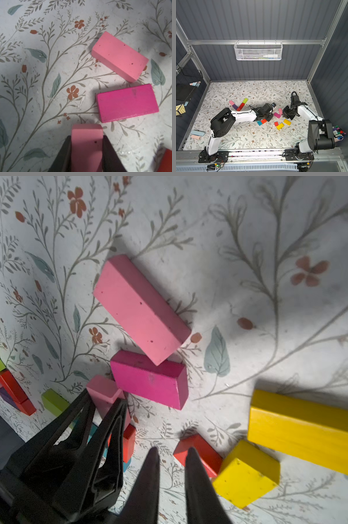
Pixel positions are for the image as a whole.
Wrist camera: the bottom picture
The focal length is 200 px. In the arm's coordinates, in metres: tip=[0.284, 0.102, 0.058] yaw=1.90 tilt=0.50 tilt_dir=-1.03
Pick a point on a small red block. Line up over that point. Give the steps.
Small red block: pixel (207, 453)
Where the gripper would land: (212, 385)
Error right in the picture ≈ 0.005 m (measured parallel to the ground, though from here the point appears left of the landing spot)
Error up in the picture ≈ -0.065 m
Picture right, in the arm's axes = (cos(yaw), sin(yaw)) = (cos(1.90), sin(1.90)) = (-0.323, 0.946)
Picture up, in the arm's axes = (-sin(yaw), cos(yaw)) = (-0.946, -0.323)
Move = error right · picture right + error up · picture up = 0.005 · (-0.323, 0.946) + (-0.065) · (-0.946, -0.323) = (0.060, 0.026) m
New position = tip + move = (0.284, 0.102) + (0.060, 0.026) = (0.344, 0.128) m
Distance to move = √(0.060² + 0.026²) = 0.065 m
Lined up already (within 0.02 m)? 0.065 ≥ 0.02, so no
